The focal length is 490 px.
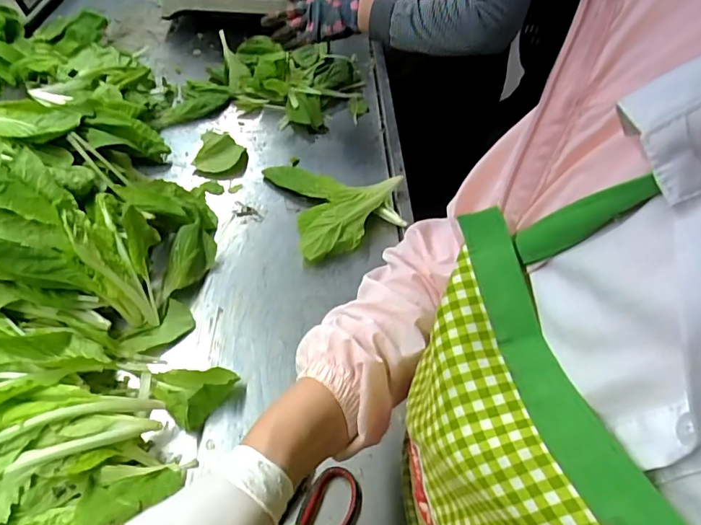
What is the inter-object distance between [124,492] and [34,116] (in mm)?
452

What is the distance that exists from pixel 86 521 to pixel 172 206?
0.361 metres

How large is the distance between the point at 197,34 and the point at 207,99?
0.904 feet

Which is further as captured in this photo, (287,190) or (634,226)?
(287,190)

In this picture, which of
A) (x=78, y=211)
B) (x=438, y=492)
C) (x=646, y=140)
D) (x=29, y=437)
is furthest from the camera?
(x=78, y=211)

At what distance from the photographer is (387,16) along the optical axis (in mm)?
765

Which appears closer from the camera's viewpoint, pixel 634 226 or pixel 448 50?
pixel 634 226

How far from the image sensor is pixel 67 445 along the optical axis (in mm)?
407

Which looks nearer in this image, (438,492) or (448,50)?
(438,492)

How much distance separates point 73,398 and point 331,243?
344mm

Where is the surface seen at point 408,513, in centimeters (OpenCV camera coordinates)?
(5.0, 21.6, 42.1)

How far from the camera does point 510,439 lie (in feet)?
0.718

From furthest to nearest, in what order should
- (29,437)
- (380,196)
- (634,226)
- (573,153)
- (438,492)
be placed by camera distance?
(380,196), (29,437), (438,492), (573,153), (634,226)

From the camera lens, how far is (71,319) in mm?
506

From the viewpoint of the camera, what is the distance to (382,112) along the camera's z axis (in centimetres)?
85.3

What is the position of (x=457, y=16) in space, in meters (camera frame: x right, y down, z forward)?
(0.151, -0.352, 0.705)

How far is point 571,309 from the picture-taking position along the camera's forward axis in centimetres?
24.0

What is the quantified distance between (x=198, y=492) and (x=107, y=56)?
758mm

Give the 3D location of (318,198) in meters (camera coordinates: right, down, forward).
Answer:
(-0.047, -0.093, 0.707)

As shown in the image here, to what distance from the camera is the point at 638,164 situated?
224 millimetres

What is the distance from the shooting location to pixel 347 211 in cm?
66.7

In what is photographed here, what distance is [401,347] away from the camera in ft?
1.167
